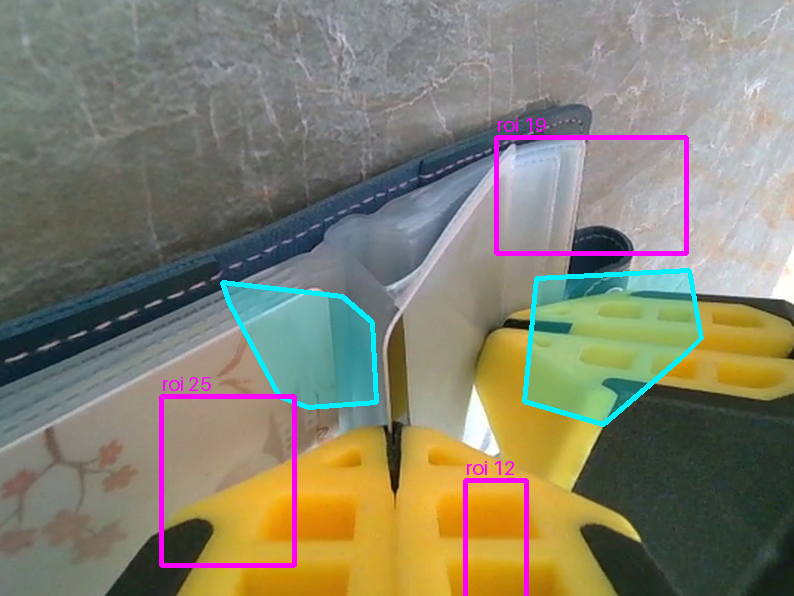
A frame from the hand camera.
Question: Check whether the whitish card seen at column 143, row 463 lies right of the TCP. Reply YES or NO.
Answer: NO

